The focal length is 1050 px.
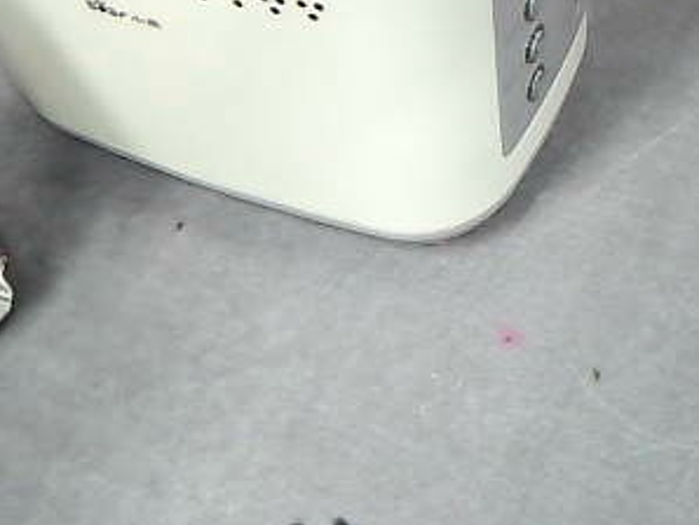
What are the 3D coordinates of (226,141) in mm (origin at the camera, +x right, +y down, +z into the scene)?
(-49, -48, 425)

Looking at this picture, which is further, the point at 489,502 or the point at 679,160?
the point at 679,160

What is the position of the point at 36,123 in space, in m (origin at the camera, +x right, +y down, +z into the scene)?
(-0.156, -0.069, 0.532)

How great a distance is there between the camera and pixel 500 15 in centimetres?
35.6

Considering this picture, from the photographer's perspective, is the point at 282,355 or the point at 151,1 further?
the point at 282,355

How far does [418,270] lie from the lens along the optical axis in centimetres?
44.8

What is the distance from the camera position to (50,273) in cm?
48.1

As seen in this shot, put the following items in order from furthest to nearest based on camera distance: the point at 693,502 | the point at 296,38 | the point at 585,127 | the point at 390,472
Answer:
the point at 585,127, the point at 390,472, the point at 693,502, the point at 296,38

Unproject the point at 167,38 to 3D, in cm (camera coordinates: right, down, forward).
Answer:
(-6.4, -7.9, 37.9)

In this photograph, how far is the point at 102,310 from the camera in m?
0.465

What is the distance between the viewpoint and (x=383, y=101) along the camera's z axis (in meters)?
0.364

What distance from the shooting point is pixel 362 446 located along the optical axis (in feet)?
1.343

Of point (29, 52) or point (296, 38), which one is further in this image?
point (29, 52)

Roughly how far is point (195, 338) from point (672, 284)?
196 millimetres

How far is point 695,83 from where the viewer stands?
47.3 cm

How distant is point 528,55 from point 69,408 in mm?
234

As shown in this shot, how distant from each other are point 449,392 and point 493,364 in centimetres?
2.1

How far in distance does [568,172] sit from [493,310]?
7.4 centimetres

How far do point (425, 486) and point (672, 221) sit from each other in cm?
15.0

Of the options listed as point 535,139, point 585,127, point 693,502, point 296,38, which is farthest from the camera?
point 585,127

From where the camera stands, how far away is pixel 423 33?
1.111 feet

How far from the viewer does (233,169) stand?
1.455 feet

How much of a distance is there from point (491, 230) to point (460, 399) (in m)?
0.079
